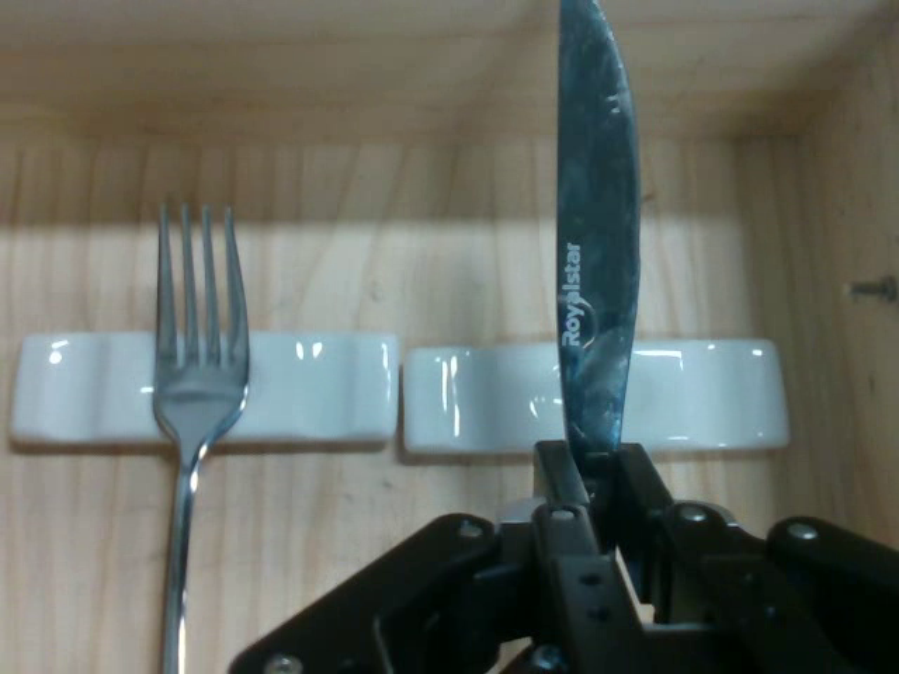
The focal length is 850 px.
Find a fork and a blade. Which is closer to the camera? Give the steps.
Fork: pixel (198, 382), depth ≈ 25.6 cm
Blade: pixel (597, 225), depth ≈ 17.5 cm
Comparison: 17.5 < 25.6
Answer: blade
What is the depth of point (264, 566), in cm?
25.5
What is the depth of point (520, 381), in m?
0.259
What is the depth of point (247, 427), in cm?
25.6
